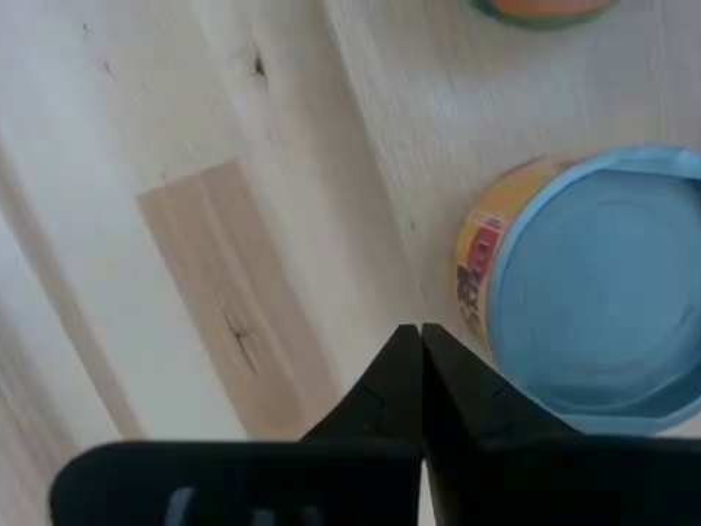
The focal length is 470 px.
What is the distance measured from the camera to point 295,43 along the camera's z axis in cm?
15.7

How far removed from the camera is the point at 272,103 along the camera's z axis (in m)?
0.16

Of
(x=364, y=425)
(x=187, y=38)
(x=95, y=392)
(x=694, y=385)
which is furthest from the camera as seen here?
(x=95, y=392)

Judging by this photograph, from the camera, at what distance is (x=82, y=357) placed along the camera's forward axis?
178 millimetres

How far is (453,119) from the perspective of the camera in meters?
0.13

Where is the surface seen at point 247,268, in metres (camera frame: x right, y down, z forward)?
(-0.036, 0.002, 0.172)

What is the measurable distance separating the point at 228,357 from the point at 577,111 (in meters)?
0.14

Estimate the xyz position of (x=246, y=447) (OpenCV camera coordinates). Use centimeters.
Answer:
(-0.8, 1.4, 3.7)

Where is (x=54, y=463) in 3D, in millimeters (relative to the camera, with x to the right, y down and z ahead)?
(-113, 77, 186)

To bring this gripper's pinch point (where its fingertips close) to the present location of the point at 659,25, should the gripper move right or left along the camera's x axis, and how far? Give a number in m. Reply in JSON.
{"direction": "right", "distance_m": 0.067}

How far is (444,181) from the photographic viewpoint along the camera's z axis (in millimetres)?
132

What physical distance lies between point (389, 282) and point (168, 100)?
0.318 feet

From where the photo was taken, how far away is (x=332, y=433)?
61 millimetres

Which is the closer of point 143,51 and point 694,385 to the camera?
point 694,385

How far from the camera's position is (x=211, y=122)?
0.16m

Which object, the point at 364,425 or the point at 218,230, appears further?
the point at 218,230

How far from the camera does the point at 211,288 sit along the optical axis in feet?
0.57

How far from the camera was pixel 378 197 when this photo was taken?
0.17 m

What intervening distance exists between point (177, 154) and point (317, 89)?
0.05m

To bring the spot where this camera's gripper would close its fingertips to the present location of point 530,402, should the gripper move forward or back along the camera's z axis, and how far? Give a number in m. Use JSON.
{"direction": "back", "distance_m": 0.040}

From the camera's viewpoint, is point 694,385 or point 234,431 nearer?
point 694,385

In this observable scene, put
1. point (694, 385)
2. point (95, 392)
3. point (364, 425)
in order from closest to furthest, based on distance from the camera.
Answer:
point (364, 425), point (694, 385), point (95, 392)

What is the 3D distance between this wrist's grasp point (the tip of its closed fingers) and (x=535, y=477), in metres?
0.06

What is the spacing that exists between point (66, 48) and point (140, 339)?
10.0 cm

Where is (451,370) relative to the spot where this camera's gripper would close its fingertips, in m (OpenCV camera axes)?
(0.002, -0.001, -0.028)

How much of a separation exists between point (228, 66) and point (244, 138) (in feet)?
0.08

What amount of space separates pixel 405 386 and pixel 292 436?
0.12 m
